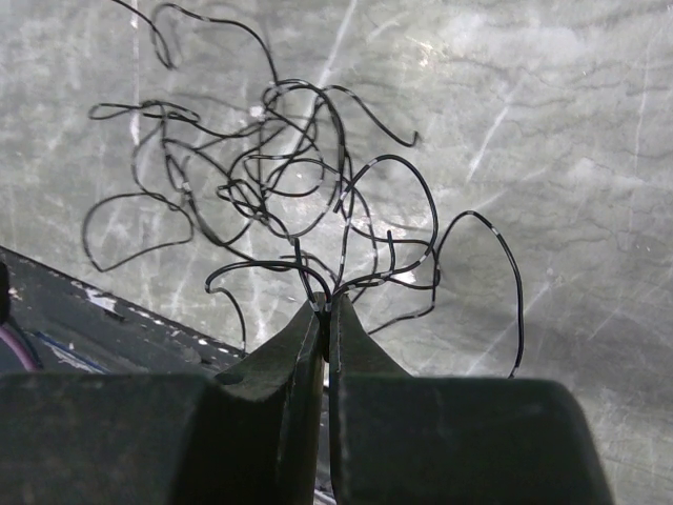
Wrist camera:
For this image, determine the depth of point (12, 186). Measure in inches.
12.2in
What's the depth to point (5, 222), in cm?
32.4cm
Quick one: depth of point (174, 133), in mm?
227mm
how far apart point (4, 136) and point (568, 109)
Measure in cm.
36.3cm
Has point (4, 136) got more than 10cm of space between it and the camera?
yes
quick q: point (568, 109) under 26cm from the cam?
yes
